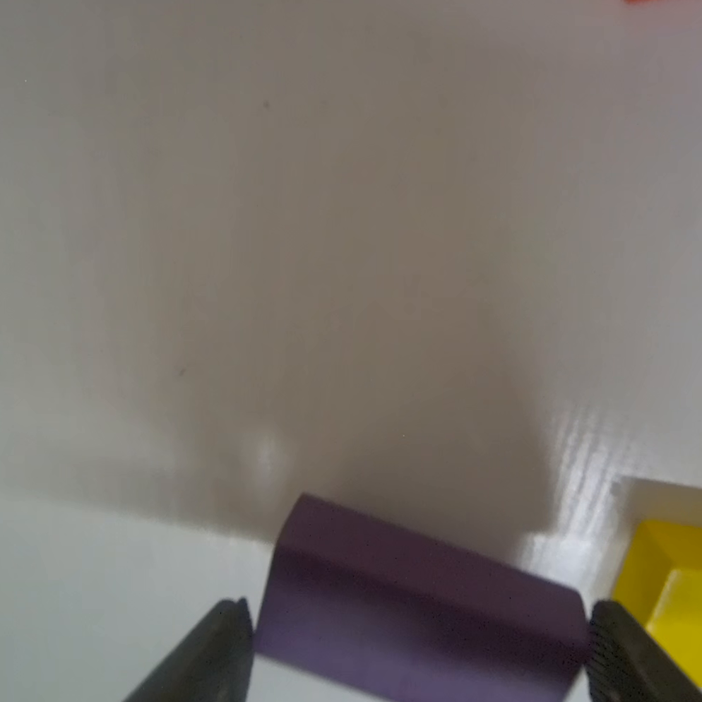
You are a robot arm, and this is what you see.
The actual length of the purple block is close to 2.3 inches.
